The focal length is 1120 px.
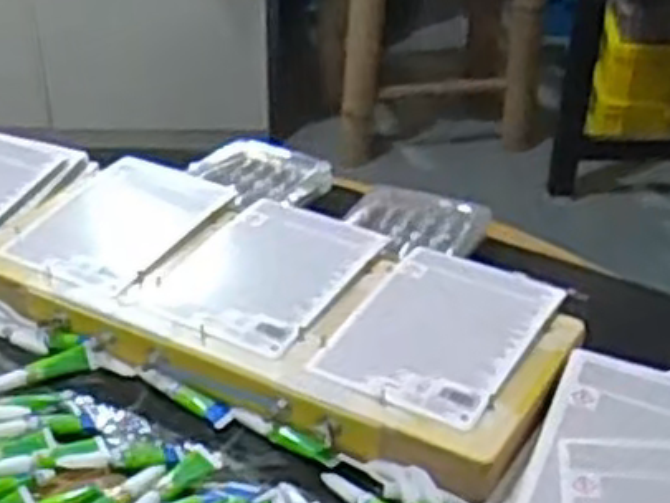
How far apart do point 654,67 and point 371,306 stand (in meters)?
2.02

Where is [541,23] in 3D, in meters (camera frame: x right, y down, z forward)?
(0.446, -0.493, 2.599)

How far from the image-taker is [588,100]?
2622 mm

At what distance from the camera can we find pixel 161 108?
261.9 cm

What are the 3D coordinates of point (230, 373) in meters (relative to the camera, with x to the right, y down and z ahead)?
(-0.069, 0.080, 0.730)

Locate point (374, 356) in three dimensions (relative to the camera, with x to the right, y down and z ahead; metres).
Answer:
(0.025, 0.069, 0.736)

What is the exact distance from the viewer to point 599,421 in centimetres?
70.0

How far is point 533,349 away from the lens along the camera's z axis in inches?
29.42

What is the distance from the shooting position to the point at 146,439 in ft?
2.33

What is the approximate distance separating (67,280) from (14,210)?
0.12 metres

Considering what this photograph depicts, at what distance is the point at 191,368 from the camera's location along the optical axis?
742 mm

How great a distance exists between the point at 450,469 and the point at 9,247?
379mm

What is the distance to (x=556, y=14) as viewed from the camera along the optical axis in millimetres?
2551

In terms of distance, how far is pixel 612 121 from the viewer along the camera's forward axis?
2.72 m

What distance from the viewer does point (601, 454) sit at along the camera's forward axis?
679mm

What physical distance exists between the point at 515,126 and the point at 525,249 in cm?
183.8
